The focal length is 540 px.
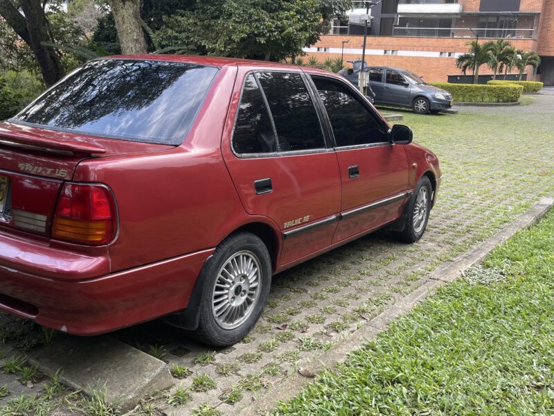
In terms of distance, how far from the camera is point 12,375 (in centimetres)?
293

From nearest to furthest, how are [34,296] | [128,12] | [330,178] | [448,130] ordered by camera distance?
[34,296] → [330,178] → [128,12] → [448,130]

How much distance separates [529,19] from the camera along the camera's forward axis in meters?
44.4

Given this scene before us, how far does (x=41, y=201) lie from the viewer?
2678mm

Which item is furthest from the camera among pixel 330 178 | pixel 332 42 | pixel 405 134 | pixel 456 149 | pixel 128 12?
pixel 332 42

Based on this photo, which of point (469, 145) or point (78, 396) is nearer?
point (78, 396)

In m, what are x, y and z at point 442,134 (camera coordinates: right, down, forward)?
(4.70, -2.08, 15.41)

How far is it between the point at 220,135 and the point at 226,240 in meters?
0.63

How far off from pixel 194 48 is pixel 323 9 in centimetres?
735

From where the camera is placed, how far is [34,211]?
2711mm

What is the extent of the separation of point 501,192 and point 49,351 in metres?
7.16

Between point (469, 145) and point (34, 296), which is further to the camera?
point (469, 145)

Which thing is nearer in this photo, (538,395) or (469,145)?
(538,395)

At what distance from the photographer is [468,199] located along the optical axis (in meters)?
7.92

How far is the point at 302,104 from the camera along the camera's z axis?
4.09m

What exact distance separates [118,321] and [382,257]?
10.7 feet

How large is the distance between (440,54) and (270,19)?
31259 mm

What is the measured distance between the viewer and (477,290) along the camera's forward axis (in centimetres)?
424

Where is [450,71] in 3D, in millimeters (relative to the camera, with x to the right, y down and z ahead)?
(13742, -10780, 42906)

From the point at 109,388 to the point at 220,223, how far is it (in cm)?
105

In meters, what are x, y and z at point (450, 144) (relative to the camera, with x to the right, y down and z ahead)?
(4.31, -1.57, 13.46)

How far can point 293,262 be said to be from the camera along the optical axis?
4012mm

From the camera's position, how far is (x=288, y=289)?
4500 mm
